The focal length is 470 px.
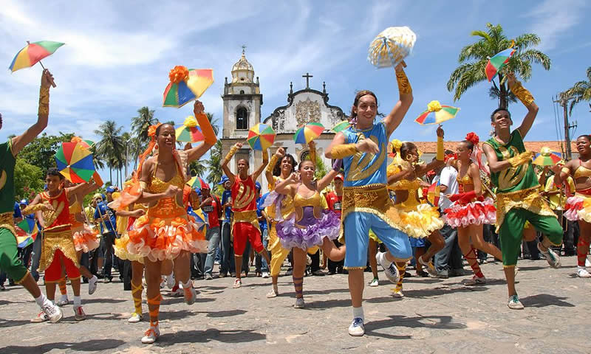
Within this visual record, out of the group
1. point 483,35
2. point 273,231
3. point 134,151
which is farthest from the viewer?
point 134,151

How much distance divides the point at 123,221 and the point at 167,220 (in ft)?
17.4

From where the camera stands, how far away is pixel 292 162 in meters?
7.82

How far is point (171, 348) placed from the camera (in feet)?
13.7

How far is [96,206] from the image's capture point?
1193 cm

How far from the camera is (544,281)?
7.36 m

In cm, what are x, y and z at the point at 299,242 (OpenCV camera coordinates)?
(5, 88, 640)

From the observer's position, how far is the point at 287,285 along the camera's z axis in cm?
923

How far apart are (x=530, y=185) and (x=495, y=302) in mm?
1479

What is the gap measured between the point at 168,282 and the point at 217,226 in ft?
12.5

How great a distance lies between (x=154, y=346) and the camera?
429 centimetres

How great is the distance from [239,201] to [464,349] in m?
6.24

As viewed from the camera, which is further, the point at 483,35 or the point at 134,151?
the point at 134,151

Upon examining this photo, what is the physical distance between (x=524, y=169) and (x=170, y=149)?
4.09 metres

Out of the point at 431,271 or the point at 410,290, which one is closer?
the point at 410,290

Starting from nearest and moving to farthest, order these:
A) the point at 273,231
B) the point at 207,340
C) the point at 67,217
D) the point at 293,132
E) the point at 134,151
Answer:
the point at 207,340, the point at 67,217, the point at 273,231, the point at 293,132, the point at 134,151

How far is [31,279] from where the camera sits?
4617 mm

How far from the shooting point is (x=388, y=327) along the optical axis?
466cm

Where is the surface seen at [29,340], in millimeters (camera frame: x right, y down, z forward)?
(-2691, 1658, 4797)

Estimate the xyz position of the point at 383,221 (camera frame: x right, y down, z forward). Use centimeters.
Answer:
(87, 44, 468)

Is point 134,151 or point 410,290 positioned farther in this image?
point 134,151

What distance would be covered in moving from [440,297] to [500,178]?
1.86 meters

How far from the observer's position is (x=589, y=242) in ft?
25.5
